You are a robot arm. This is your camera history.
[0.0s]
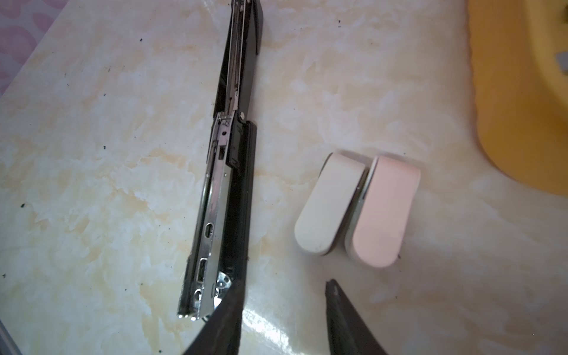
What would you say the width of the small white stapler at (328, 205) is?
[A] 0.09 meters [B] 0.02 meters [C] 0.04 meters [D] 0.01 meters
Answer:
[B] 0.02 meters
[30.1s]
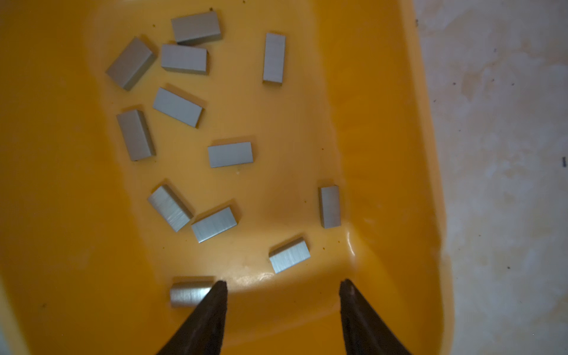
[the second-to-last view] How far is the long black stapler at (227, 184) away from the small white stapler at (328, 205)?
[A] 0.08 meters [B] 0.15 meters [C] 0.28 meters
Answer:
[A] 0.08 meters
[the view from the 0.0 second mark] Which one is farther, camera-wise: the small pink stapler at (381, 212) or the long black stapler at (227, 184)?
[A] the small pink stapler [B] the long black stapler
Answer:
[B] the long black stapler
